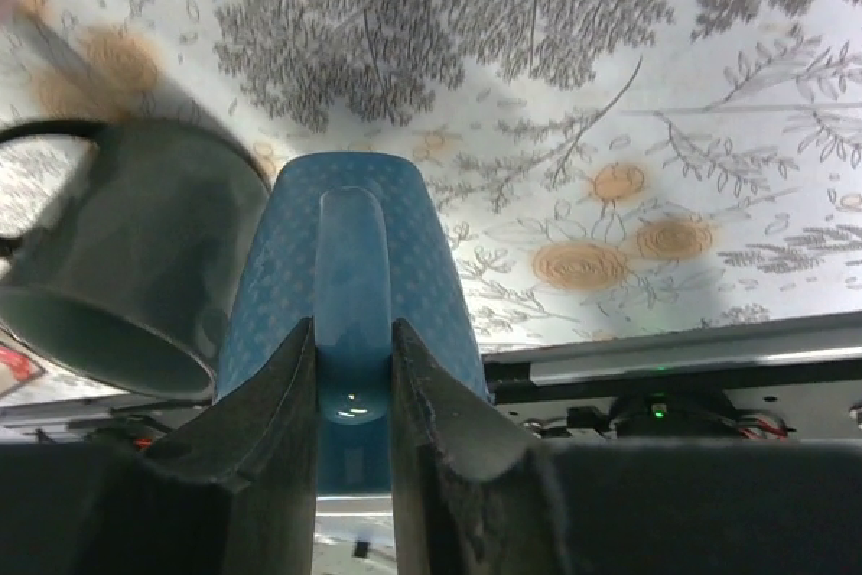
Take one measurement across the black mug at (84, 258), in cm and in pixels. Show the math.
Physical size: about 10.4 cm
Opposite edges: (54, 361), (123, 125)
Size in the image = sqrt((123 - 54)^2 + (361 - 125)^2) = 246 px
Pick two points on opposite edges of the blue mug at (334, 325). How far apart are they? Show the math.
Physical size: about 7.0 cm
Opposite edges: (219, 358), (461, 291)
Size in the image = sqrt((461 - 219)^2 + (358 - 291)^2) = 251 px
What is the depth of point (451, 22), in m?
0.186
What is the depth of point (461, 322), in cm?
17.2
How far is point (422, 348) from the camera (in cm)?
11.6
